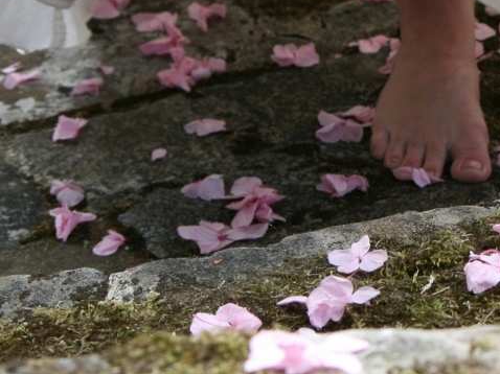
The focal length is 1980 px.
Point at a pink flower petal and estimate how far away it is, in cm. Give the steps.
Position in the image: (304, 352)
Endpoints: (249, 351), (368, 349)
Apparent size = √((368 − 249)² + (351 − 349)²) = 119 px
Actual size ≈ 6.3 cm
Distance = focal length × actual size ÷ apparent size = 1980 × 6.3 ÷ 119 = 104.8 cm
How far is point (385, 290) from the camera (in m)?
1.352
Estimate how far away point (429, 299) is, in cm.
133.7
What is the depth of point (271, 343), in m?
1.054
